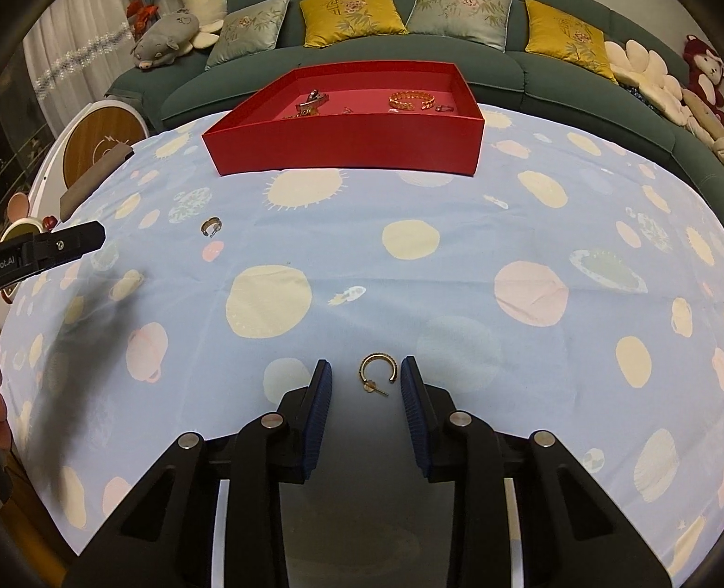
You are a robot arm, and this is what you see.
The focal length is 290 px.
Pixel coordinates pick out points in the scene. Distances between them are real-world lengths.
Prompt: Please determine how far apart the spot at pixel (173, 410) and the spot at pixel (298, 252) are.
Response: 12.1 centimeters

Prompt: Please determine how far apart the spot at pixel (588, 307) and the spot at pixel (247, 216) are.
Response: 24.2 centimeters

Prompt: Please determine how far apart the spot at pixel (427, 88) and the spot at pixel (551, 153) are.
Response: 21.0 centimeters

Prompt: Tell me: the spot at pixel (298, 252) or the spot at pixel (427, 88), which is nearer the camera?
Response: The spot at pixel (298, 252)

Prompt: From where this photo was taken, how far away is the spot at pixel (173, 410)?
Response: 12.2 centimeters

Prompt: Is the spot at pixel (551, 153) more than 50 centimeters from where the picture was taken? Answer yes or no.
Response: No

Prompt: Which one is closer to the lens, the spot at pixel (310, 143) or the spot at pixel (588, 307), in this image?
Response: The spot at pixel (588, 307)

